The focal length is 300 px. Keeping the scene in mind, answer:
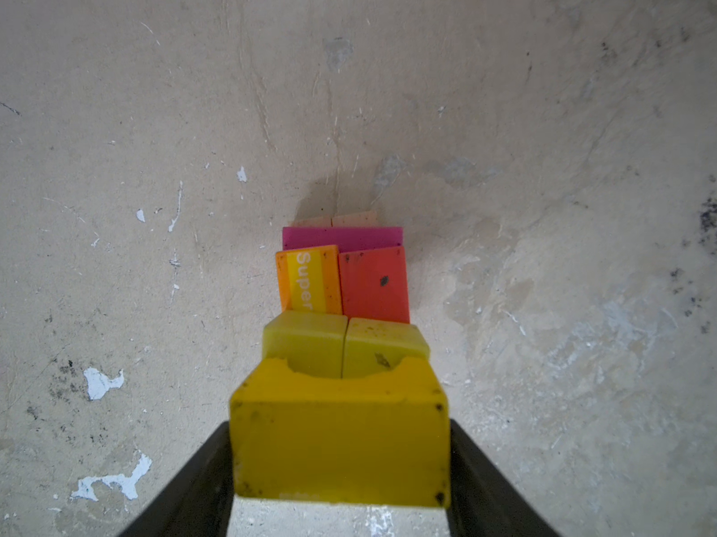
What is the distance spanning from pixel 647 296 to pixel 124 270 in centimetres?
30.7

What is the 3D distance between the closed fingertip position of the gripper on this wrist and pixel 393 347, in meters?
0.034

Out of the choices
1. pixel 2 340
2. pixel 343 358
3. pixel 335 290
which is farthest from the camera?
pixel 2 340

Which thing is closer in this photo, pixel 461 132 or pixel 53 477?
pixel 461 132

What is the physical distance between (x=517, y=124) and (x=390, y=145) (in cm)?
6.8

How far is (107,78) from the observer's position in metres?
0.177

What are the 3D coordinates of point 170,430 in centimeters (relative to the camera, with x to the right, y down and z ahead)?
(-12.6, 10.1, 19.2)

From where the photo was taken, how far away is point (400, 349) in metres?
0.106

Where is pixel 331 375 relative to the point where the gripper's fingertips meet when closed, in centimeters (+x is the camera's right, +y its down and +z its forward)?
(-0.1, -1.5, 1.2)

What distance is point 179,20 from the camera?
173mm

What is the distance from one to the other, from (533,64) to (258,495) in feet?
0.716

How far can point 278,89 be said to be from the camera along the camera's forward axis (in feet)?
0.572

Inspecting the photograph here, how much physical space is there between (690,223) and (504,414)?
13.5 cm

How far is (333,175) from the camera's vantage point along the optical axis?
17.6 cm

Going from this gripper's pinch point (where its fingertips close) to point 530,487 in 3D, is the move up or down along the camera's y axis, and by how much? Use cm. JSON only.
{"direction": "down", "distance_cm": 7.0}

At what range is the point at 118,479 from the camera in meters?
0.196

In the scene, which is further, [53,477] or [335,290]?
[53,477]

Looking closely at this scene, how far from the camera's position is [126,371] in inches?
7.49

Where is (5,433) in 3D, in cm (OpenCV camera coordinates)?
(-25.5, 11.1, 19.7)

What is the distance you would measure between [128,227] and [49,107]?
0.090 m

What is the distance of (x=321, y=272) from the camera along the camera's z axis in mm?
135

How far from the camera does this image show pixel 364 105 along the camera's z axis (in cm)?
17.3

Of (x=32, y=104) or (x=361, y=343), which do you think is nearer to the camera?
(x=361, y=343)

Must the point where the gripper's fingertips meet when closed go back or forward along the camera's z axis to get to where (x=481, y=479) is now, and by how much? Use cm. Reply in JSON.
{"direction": "back", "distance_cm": 2.2}

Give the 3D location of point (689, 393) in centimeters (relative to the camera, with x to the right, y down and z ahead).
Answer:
(17.7, 6.3, 17.8)

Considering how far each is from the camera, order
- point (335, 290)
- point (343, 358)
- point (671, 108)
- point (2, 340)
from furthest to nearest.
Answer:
1. point (2, 340)
2. point (671, 108)
3. point (335, 290)
4. point (343, 358)

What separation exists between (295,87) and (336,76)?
2.4 centimetres
